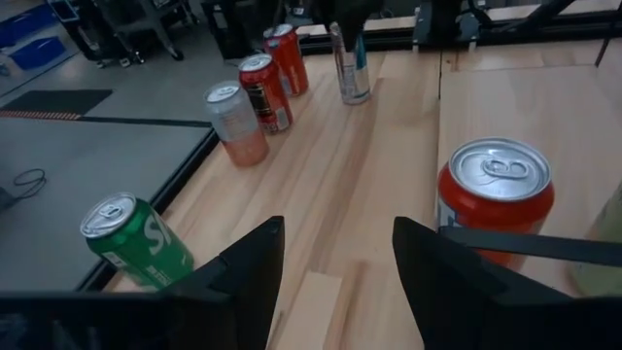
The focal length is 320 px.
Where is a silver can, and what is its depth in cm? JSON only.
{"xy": [351, 61], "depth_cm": 51.2}
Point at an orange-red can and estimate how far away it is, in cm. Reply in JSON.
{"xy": [496, 184], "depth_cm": 18.3}
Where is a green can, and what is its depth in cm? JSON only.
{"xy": [132, 239], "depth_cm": 30.1}
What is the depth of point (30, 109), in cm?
319.4
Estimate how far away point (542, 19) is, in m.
0.581
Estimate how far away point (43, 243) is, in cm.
173.3
